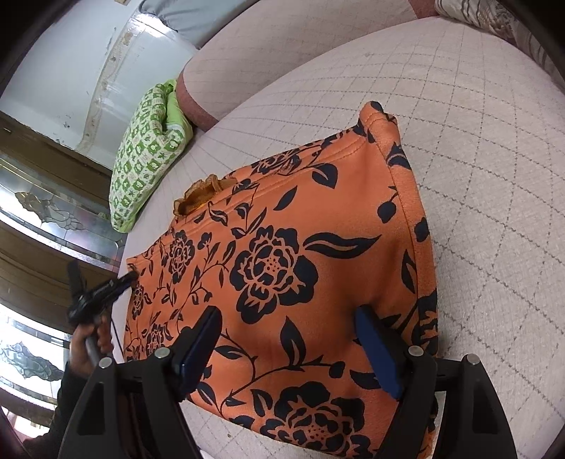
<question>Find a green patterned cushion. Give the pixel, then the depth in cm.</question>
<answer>[144, 159], 51.3 cm</answer>
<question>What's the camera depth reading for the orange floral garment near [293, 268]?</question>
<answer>The depth is 13.8 cm.</answer>
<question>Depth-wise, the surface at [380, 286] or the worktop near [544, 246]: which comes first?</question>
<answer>This photo doesn't show any worktop.</answer>
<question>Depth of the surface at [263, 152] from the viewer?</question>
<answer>29.2 cm.</answer>
